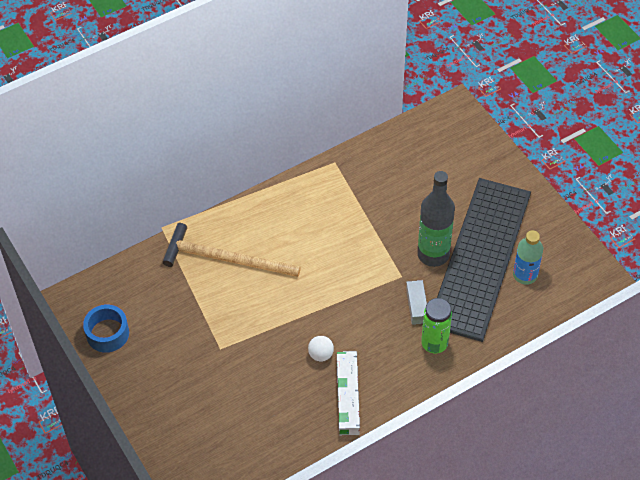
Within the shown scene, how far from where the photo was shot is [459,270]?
3.314 m

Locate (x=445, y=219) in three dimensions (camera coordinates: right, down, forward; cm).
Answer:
(27.9, -4.6, 318.7)

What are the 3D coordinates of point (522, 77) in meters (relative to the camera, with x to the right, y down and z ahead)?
(0.662, -0.531, 4.692)

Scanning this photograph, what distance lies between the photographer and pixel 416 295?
325.7cm

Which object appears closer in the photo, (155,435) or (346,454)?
(346,454)

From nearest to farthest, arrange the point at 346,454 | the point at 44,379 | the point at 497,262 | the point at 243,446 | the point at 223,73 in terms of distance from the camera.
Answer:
the point at 346,454, the point at 243,446, the point at 497,262, the point at 223,73, the point at 44,379

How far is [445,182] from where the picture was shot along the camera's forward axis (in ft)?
10.207

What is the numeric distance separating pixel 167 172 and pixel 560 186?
1350 millimetres

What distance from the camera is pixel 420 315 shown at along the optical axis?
322.7cm

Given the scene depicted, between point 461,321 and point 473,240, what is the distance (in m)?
0.223

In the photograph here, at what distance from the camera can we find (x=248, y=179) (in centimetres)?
394.7

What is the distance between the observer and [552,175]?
446.8cm

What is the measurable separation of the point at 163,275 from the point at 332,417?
1.766ft

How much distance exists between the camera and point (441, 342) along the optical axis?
3168mm

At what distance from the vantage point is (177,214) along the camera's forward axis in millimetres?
3885

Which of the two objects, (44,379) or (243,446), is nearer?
(243,446)

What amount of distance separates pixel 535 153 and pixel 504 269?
1272 millimetres

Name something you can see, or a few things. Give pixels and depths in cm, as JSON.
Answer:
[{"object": "block", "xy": [416, 300], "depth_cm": 325.0}, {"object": "bottle", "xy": [436, 224], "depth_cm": 319.8}]
